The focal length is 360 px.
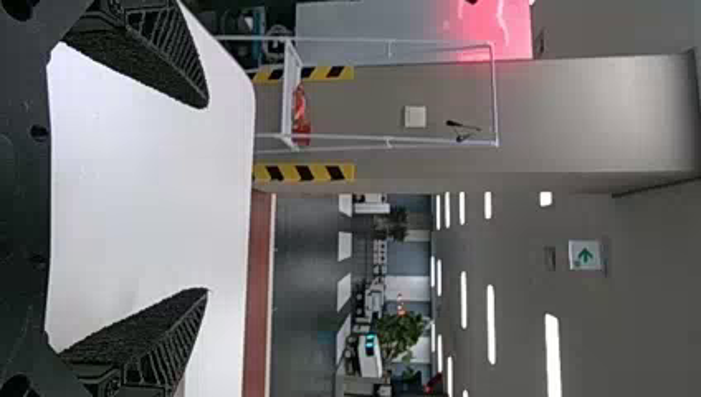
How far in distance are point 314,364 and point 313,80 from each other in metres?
3.856

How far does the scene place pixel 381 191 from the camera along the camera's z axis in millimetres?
2699

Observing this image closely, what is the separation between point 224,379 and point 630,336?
9.903ft

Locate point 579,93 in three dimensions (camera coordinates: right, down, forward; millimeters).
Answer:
(1303, -590, 2021)

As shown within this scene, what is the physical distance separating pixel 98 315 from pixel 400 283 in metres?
12.191

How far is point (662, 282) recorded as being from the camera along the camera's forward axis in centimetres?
220.8

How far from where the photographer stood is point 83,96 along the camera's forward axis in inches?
10.91

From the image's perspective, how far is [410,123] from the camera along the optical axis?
6.948 feet

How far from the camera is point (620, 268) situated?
2.603m

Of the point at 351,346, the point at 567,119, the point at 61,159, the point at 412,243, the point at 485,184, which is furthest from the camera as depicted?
the point at 412,243

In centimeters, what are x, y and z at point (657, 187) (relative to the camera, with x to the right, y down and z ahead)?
(194.3, -5.9, 224.6)

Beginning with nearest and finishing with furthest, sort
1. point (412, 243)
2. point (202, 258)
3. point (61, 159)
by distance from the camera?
point (61, 159)
point (202, 258)
point (412, 243)

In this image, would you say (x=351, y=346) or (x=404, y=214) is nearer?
(x=351, y=346)

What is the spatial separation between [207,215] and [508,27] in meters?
2.300

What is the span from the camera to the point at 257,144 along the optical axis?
7.175 ft

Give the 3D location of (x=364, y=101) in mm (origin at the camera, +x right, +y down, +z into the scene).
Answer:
(85, -582, 2186)

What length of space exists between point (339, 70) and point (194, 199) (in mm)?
1976

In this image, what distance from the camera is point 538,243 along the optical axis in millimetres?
4135

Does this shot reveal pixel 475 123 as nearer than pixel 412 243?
Yes

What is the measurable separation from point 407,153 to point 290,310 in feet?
7.600

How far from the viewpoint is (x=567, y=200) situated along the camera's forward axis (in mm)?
3413

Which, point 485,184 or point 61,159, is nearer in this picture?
point 61,159

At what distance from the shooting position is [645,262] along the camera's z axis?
7.704ft
